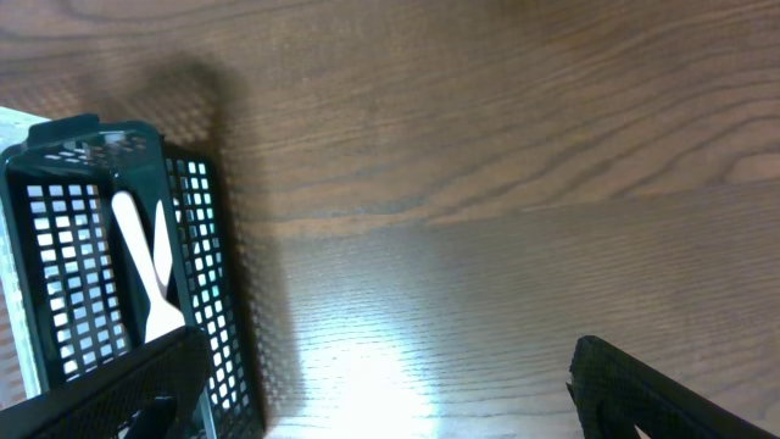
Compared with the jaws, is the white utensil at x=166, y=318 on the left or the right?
left
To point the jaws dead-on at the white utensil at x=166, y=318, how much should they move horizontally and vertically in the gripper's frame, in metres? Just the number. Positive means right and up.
-0.190, -0.147
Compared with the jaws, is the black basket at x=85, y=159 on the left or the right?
left
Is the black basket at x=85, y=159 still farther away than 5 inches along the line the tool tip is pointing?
Yes
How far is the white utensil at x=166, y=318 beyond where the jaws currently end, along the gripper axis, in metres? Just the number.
0.197
